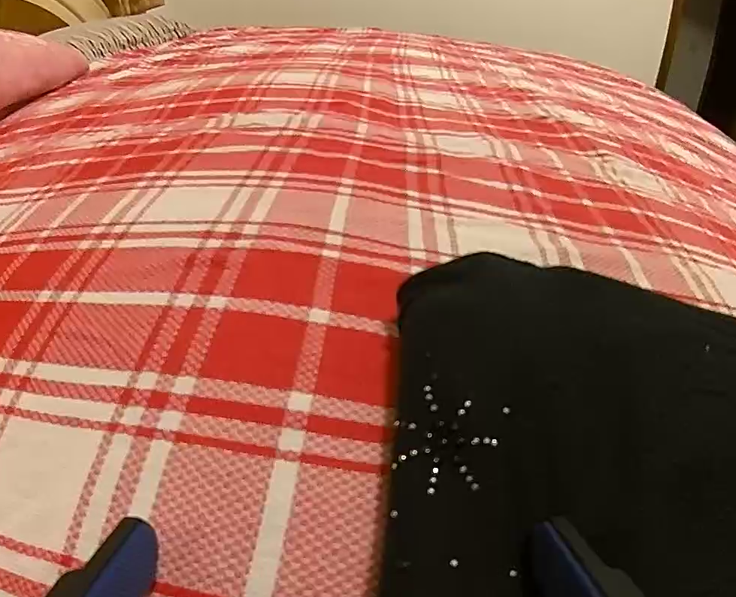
From where this photo was taken, how far away is the spot at (213, 319)? I need it in cm. Round it. Spell it out.
=> Seventeen centimetres.
Find the black pants and give the pixel.
=> (618, 482)
Give the pixel coordinates of the red-and-white plaid bedspread.
=> (174, 302)
